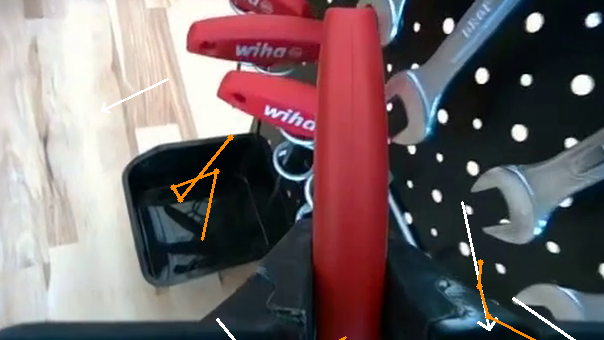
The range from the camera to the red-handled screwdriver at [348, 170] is 79 millimetres.
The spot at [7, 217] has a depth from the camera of 347 millimetres.
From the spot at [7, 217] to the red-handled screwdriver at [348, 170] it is 377 millimetres.
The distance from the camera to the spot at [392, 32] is 162 millimetres.
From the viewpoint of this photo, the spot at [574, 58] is 113 millimetres away.
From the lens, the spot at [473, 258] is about 163 millimetres away.
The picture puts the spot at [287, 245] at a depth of 88 millimetres.
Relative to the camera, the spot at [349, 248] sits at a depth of 78 millimetres.
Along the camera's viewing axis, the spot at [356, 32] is 87 millimetres out.
